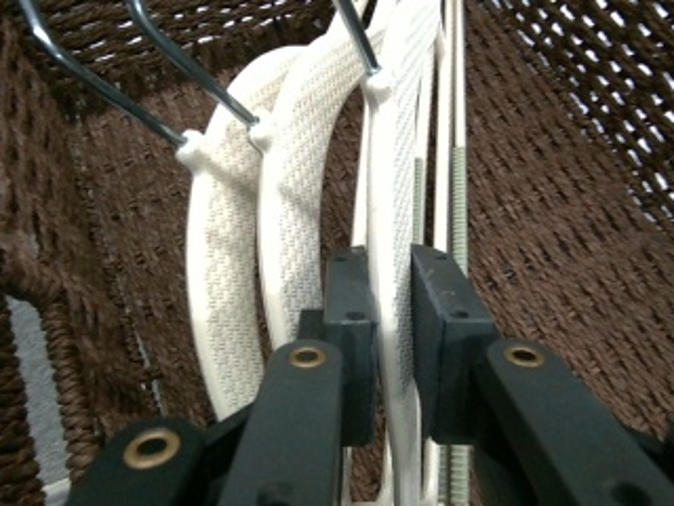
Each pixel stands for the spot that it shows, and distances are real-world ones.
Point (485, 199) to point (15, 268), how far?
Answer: 0.190 meters
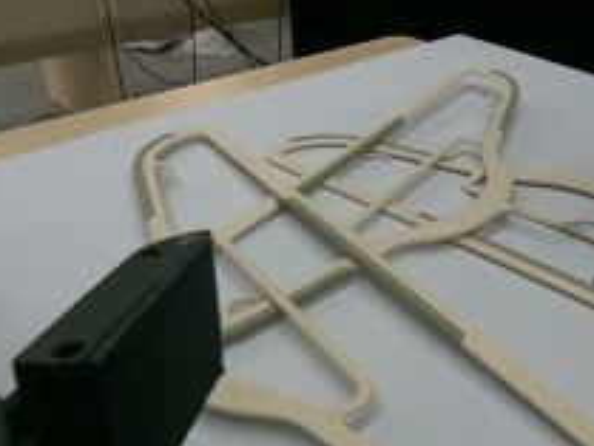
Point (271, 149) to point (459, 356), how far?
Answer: 0.236 meters
